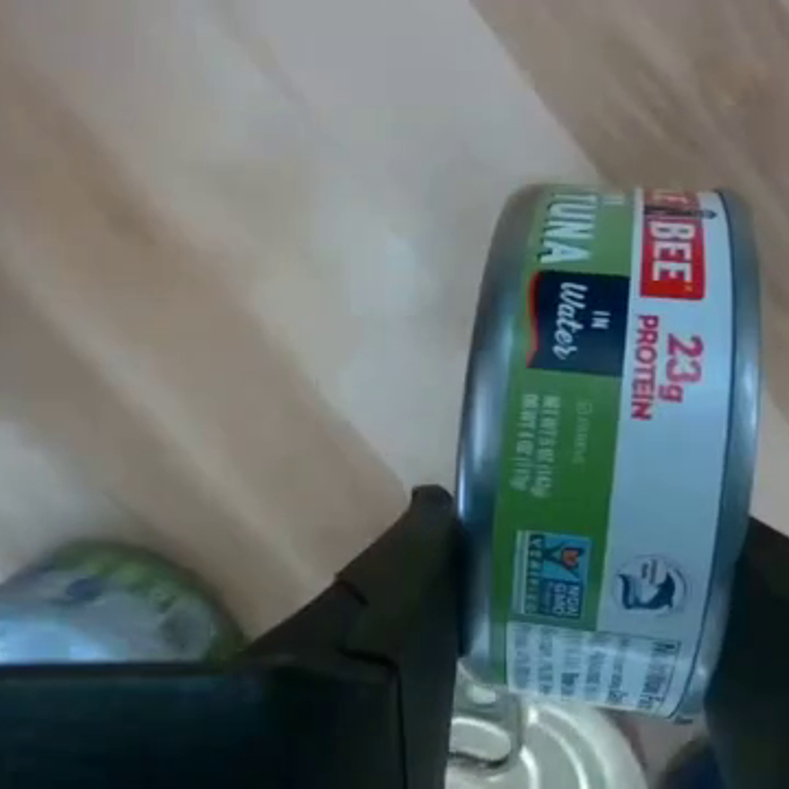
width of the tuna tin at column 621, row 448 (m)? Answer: ~0.033 m
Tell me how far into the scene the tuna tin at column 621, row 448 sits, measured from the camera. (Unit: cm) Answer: ~7.8 cm
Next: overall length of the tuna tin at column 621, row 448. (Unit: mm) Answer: ~67 mm
